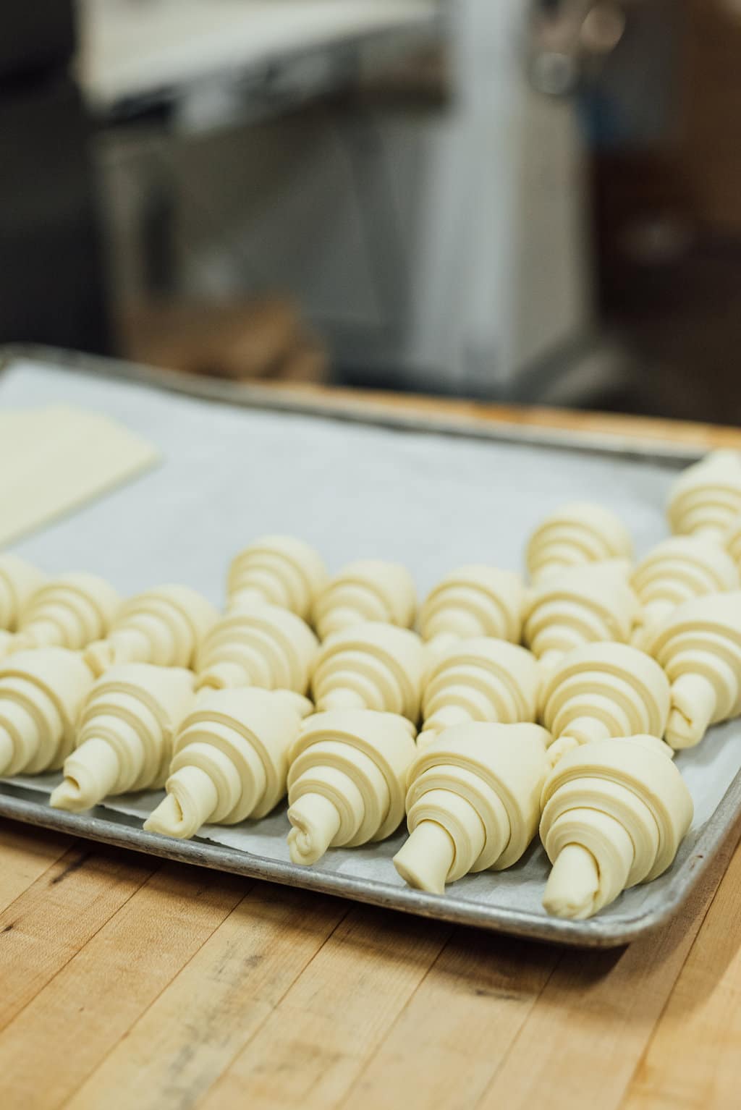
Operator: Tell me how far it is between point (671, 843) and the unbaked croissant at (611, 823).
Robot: roughly 3.3 cm
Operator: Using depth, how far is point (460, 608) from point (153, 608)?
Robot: My estimate is 16.8 cm.
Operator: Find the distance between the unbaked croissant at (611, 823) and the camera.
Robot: 80.8 cm from the camera.
